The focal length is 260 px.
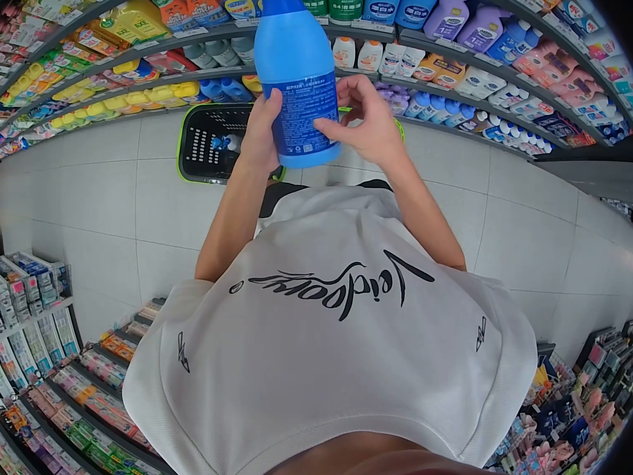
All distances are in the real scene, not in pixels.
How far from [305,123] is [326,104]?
0.110 feet

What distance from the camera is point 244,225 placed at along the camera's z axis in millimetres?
374

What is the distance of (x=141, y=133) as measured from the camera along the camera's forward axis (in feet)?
4.717

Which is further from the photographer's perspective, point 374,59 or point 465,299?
point 374,59

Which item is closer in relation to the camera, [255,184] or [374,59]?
[255,184]

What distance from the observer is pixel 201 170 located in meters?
1.162

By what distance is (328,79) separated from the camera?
0.838ft

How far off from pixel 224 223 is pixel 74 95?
62.44 inches

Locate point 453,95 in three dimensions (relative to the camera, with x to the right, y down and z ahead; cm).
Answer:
(63.4, -61.6, 89.4)

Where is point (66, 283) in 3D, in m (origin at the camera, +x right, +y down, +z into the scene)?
(-2.732, 0.520, 1.797)

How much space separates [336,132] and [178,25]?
27.54 inches

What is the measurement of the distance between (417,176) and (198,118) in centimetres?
115.5

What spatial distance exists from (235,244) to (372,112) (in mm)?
273

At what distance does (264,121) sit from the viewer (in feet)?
0.858

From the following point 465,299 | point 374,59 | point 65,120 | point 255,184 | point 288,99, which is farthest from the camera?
point 65,120

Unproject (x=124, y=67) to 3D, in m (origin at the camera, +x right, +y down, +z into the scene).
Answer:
(-0.783, -0.751, 0.683)

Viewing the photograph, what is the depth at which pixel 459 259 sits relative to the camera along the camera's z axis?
390 mm

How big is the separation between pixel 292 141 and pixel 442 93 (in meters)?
1.001

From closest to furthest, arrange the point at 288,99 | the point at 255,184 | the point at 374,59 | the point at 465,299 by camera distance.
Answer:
the point at 465,299 < the point at 288,99 < the point at 255,184 < the point at 374,59

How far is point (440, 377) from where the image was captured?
0.506ft

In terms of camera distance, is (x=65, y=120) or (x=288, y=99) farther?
(x=65, y=120)

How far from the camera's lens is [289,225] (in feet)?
1.413

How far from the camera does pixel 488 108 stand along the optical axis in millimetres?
925
